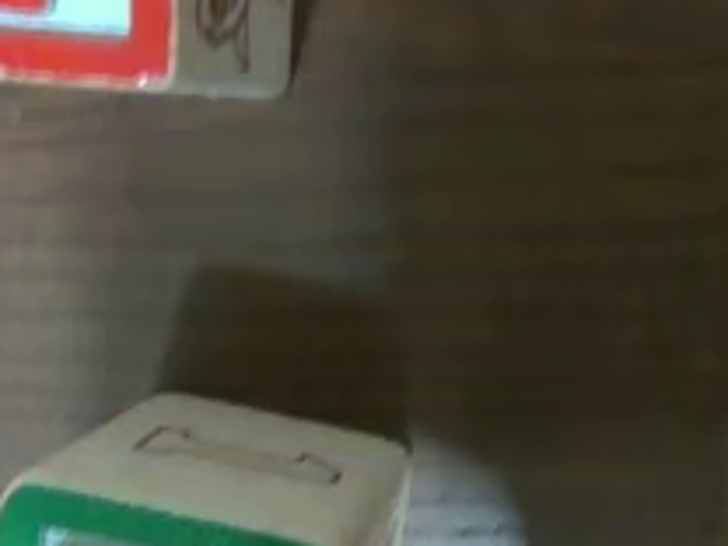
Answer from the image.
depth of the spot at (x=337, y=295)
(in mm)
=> About 125 mm.
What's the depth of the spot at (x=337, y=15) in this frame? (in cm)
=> That's 12.1 cm.
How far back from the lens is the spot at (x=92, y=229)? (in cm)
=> Looks like 13.0 cm.
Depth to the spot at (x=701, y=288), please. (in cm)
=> It's 11.6 cm away.
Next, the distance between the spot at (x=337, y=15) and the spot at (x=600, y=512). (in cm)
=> 5.9 cm or so.
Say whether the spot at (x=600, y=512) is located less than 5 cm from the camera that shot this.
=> No.
